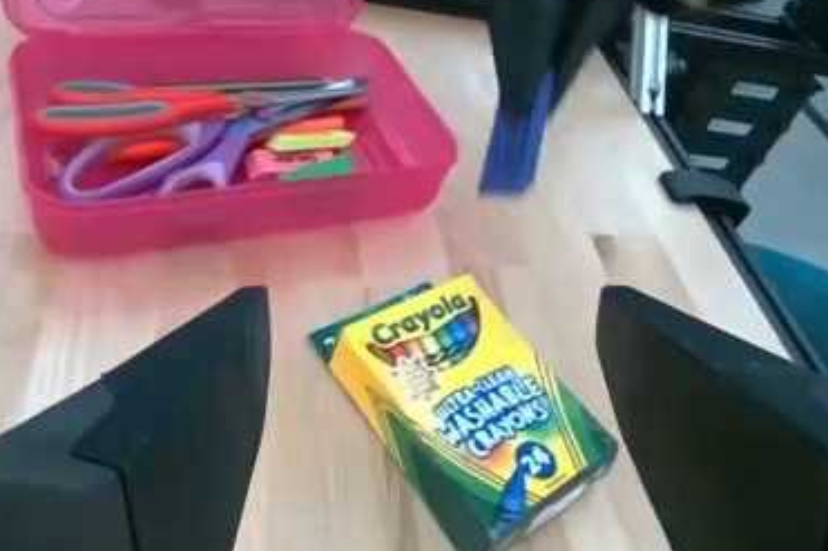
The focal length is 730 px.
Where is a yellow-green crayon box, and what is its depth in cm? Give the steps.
Pixel: (489, 433)
Edge pixels: (396, 297), (549, 516)
Apparent span = sqrt((549 - 396)**2 + (516 - 297)**2) = 267 px
True span ~ 10.3 cm
Depth = focal length * true span / apparent span = 730 * 10.3 / 267 = 28.2 cm
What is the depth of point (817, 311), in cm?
65.1
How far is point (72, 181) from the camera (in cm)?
33.0
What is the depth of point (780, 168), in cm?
220.6
